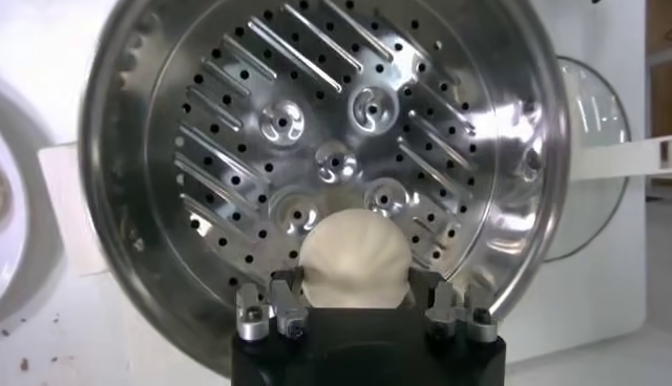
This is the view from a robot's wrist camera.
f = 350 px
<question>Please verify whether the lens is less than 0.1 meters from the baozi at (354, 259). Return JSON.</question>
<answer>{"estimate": false}</answer>
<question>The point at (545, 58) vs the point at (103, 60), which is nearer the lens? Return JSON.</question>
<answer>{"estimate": "point at (103, 60)"}</answer>
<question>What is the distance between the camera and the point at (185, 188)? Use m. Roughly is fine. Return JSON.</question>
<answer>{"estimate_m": 0.27}</answer>
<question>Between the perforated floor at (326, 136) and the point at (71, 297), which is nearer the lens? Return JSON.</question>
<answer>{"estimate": "perforated floor at (326, 136)"}</answer>
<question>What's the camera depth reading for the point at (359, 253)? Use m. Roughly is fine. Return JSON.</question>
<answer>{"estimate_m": 0.24}</answer>
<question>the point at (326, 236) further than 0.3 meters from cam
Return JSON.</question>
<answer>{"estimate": false}</answer>
